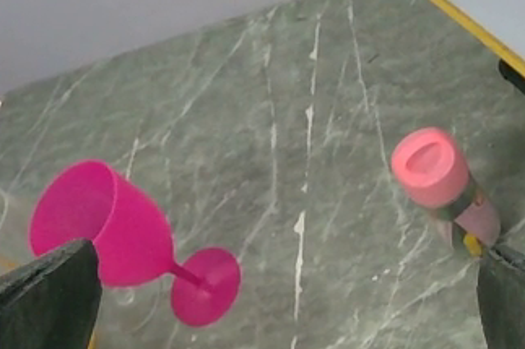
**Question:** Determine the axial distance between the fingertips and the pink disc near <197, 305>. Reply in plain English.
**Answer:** The approach-axis offset between the TCP and the pink disc near <197, 305> is 19.2 centimeters.

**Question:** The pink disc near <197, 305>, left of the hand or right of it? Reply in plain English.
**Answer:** Relative to the end effector, the pink disc near <197, 305> falls on the left.

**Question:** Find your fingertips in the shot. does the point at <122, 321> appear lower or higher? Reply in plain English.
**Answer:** The point at <122, 321> is lower in the shot.

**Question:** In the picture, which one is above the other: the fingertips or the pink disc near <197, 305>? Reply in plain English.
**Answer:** The fingertips appear above the pink disc near <197, 305> in the picture.

